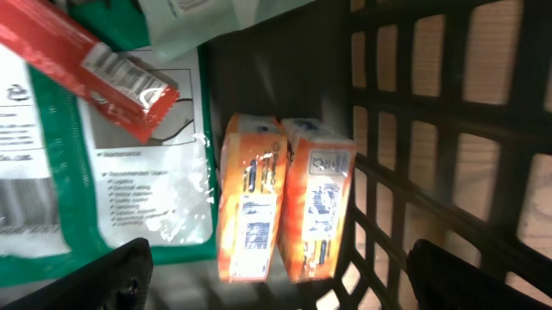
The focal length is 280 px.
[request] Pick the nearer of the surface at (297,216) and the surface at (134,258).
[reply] the surface at (134,258)
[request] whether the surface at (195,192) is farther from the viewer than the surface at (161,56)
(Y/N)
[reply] Y
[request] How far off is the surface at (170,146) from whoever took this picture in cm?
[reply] approximately 15.4 cm
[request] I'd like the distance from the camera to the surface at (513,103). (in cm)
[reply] approximately 7.4 cm
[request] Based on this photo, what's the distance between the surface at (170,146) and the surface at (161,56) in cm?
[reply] approximately 4.7 cm
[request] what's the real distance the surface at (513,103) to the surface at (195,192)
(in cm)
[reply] approximately 14.9 cm
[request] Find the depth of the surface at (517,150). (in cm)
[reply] approximately 7.4 cm
